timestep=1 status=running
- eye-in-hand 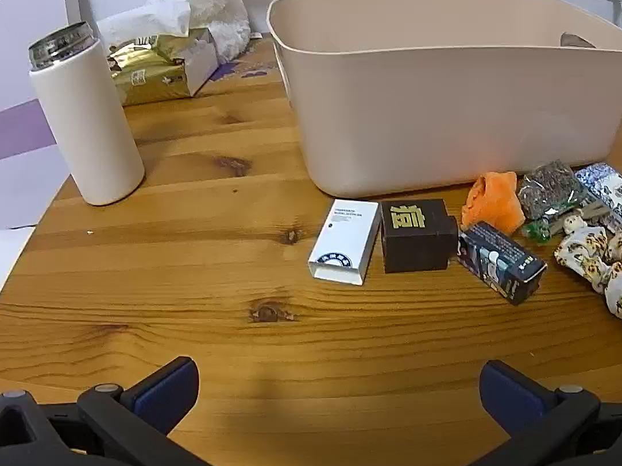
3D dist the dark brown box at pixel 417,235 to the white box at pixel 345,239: 4.6 cm
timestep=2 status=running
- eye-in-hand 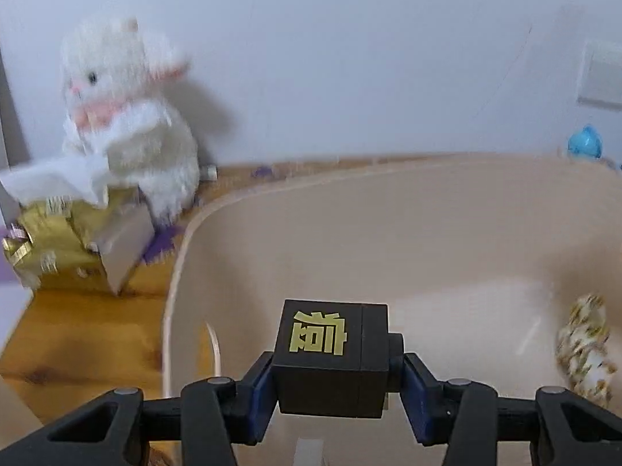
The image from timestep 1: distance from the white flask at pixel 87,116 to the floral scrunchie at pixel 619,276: 39.3 cm
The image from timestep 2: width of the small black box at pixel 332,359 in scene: 3.7 cm
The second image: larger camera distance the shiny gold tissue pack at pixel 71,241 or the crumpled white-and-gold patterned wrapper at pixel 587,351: the shiny gold tissue pack
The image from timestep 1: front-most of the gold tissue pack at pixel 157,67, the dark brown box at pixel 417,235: the dark brown box
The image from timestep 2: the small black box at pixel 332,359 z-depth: 13.3 cm
